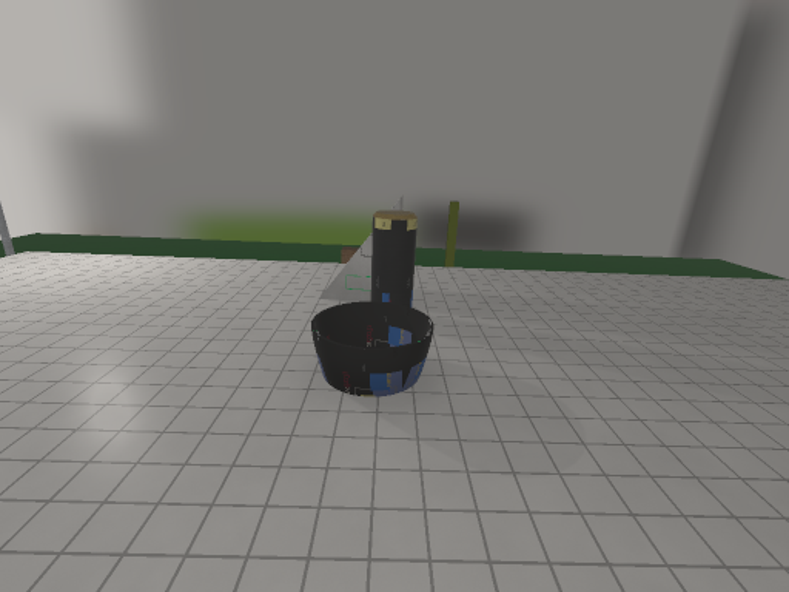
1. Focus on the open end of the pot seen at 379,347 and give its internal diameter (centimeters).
10.6 cm
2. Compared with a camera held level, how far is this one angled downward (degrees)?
19 degrees
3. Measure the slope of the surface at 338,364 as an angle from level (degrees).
79 degrees
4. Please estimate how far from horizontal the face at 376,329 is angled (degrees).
78 degrees
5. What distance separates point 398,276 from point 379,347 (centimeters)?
9.2 cm
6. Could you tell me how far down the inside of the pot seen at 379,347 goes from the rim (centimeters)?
4.6 cm
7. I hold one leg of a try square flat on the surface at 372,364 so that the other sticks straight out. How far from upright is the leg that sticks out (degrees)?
81 degrees
